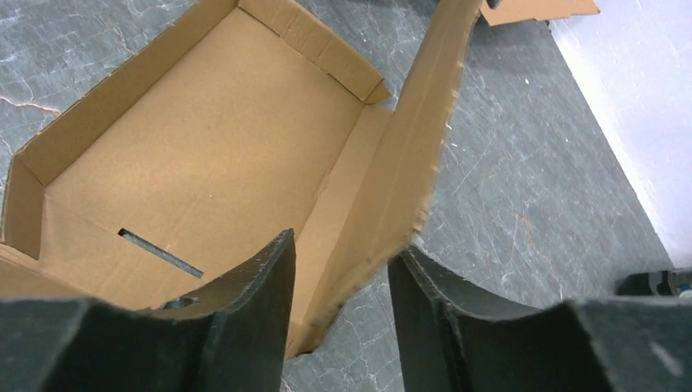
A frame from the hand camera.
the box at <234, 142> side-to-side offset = 74 millimeters left.
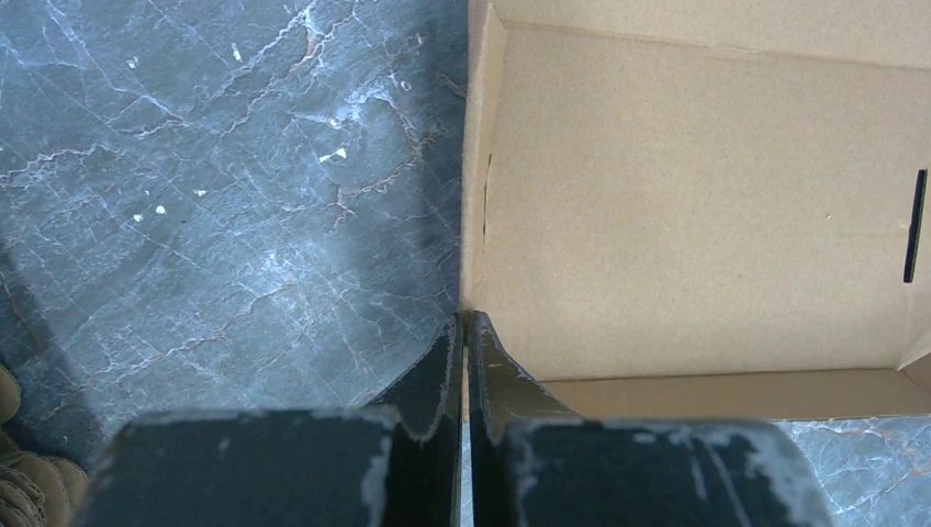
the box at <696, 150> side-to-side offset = 89 millimeters right.
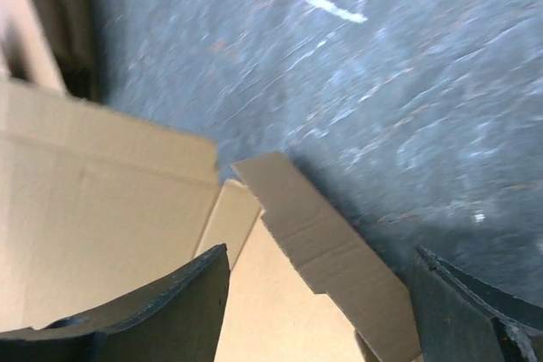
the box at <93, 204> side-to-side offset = 116 millimeters left.
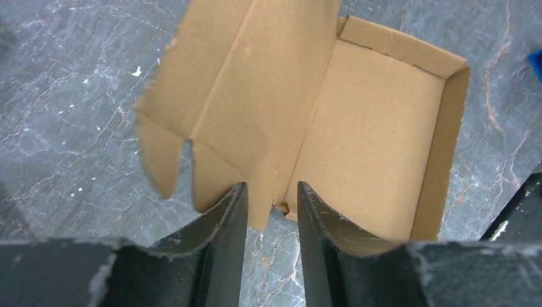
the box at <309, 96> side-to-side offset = 34 millimeters right.
